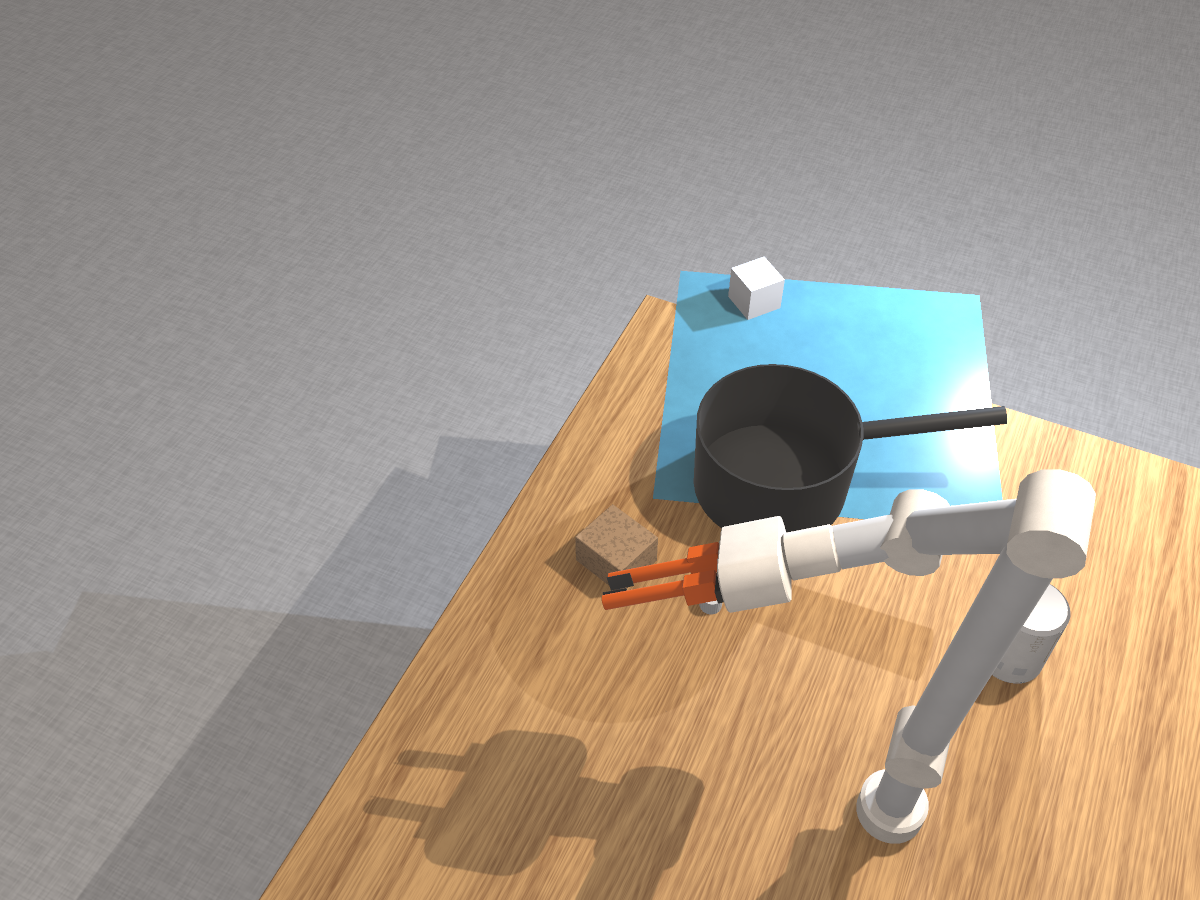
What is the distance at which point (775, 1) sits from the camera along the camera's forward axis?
3700 millimetres

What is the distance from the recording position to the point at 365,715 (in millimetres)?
2156

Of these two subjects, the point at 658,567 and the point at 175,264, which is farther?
the point at 175,264

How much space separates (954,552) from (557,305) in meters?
1.956

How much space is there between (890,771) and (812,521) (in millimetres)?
381

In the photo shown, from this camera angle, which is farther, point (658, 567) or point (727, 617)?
point (727, 617)

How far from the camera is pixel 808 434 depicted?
1562 millimetres

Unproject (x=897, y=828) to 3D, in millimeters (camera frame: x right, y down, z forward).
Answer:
(299, 380, 1197)

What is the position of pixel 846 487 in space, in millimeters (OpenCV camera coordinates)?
(297, 45, 1438)

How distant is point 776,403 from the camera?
1.545 m

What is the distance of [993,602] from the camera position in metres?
0.899

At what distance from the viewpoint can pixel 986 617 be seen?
0.915m

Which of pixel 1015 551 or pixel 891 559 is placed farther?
pixel 891 559

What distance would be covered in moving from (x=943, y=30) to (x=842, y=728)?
9.445ft

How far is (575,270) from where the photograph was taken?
2914mm

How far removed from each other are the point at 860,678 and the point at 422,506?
4.268 ft

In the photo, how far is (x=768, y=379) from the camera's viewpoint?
151.3 cm
